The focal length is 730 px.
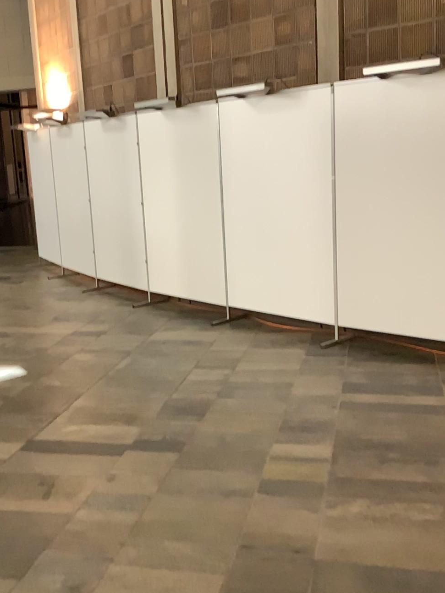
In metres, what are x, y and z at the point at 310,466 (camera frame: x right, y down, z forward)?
(0.42, 0.82, 3.59)

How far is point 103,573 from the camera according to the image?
276 centimetres

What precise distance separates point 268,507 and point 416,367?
2141mm

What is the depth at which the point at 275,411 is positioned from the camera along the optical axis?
4320 millimetres

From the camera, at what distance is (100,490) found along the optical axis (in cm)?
343

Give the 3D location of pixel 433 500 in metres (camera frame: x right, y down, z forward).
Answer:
(0.90, 0.88, 3.23)

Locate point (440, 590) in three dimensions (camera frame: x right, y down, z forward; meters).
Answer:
(0.75, 1.01, 2.60)

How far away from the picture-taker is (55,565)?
9.24 ft

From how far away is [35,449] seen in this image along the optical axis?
155 inches

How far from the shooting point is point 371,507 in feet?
10.4

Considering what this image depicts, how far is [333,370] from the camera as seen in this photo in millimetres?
4997

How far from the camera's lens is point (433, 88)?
16.0 ft

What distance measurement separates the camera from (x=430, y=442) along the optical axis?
3.81 meters
